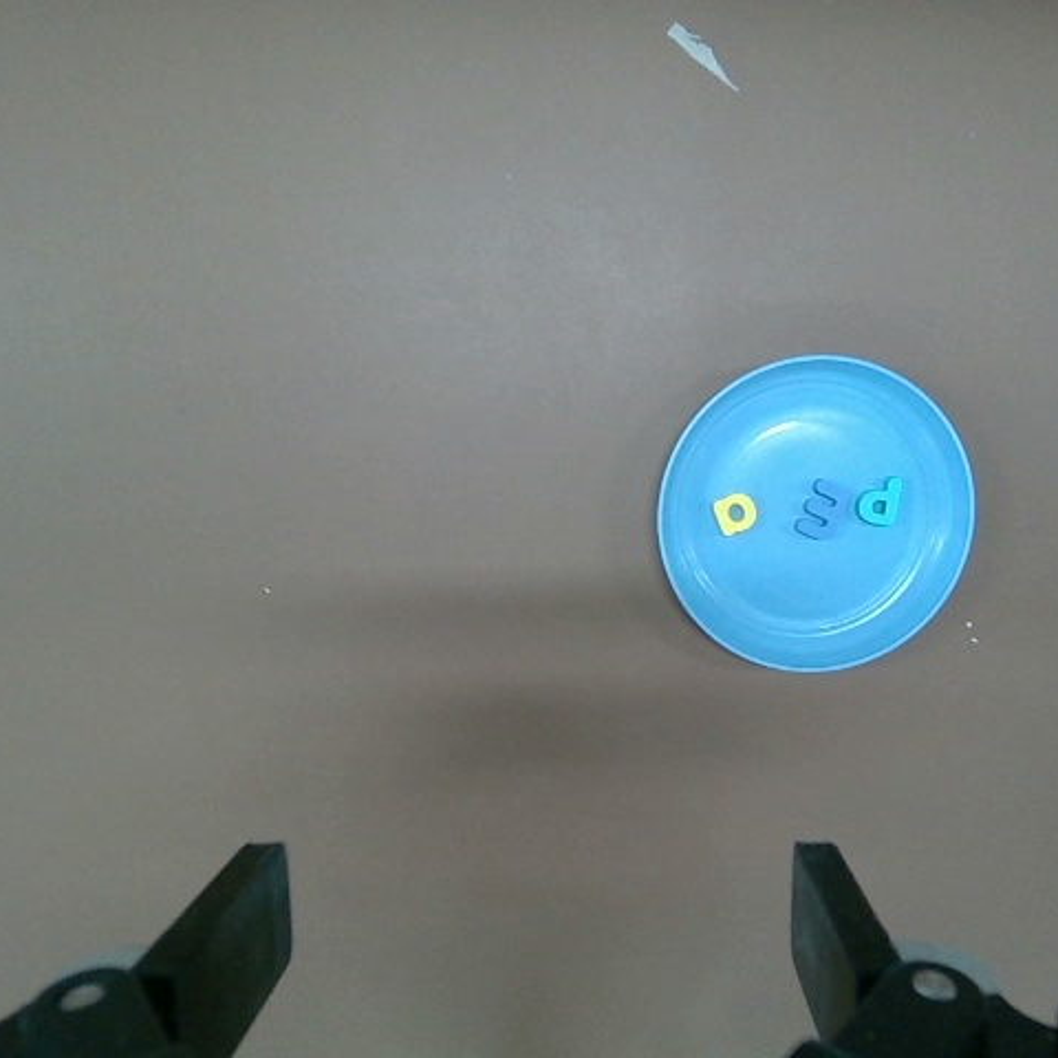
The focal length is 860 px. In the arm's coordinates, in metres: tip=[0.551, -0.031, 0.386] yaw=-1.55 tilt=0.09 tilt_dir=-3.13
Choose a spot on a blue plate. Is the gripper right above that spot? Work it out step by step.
Blue plate: pixel (812, 616)
Spot straight below the gripper: (581, 530)
Error right in the picture ~ 0.148 m
Error up in the picture ~ -0.059 m
Picture right, in the arm's axes = (cos(yaw), sin(yaw)) = (cos(-1.55), sin(-1.55)) = (0.021, -1.000)
Picture up, in the arm's axes = (-sin(yaw), cos(yaw)) = (1.000, 0.021)
Move = error right * picture right + error up * picture up = 0.148 * (0.021, -1.000) + (-0.059) * (1.000, 0.021) = (-0.056, -0.149) m
Target = tip + move = (0.551, -0.031) + (-0.056, -0.149) = (0.495, -0.180) m
Length of the move = sqrt((-0.056)**2 + (-0.149)**2) = 0.159 m
Lined up (within 0.02 m)? 0.159 >= 0.02, so no
